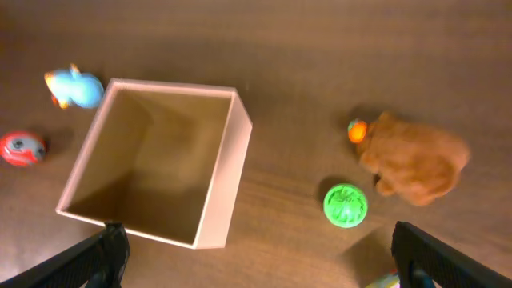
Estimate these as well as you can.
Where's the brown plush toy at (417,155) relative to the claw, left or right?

right

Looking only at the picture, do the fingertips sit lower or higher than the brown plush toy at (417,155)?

lower

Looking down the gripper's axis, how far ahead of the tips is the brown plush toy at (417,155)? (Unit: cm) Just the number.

17.2

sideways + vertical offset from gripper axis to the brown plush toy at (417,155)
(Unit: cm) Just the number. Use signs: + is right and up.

17.2, -5.4

